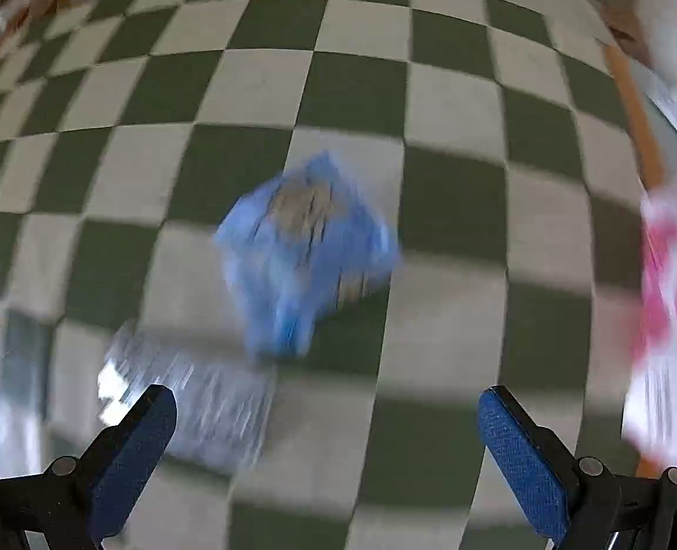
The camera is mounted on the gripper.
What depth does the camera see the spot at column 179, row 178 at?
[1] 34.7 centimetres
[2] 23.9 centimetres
2
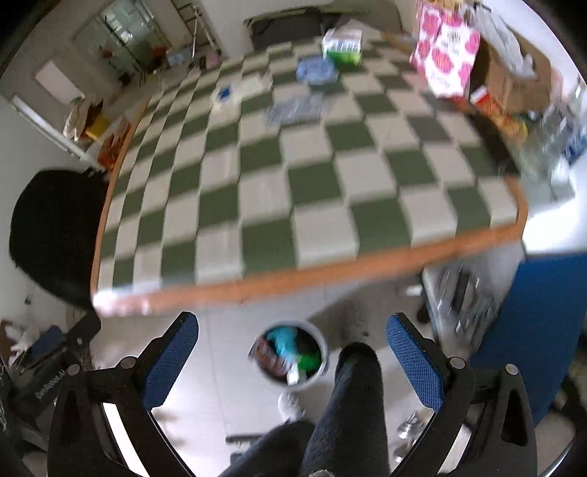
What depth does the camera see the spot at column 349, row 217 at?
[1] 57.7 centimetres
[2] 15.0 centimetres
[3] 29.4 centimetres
3
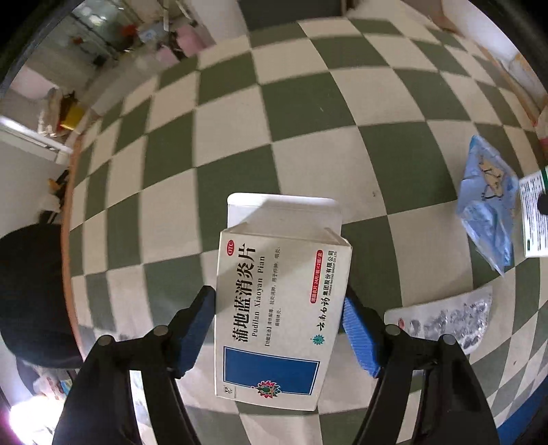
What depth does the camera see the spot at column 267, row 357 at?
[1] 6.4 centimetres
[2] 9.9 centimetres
2
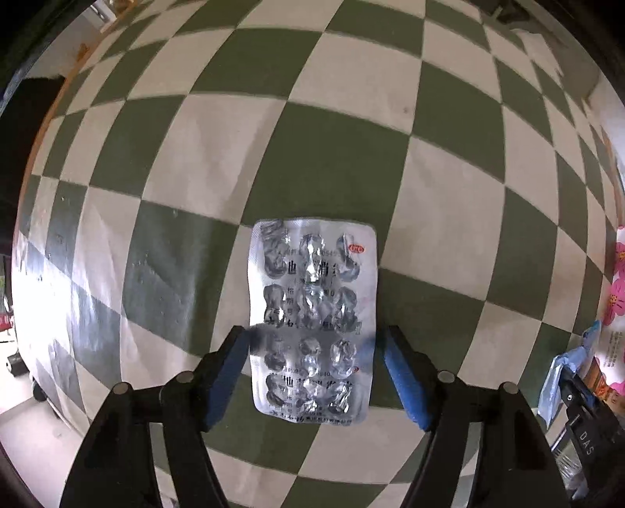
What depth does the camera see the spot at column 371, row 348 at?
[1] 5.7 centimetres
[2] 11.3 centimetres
2
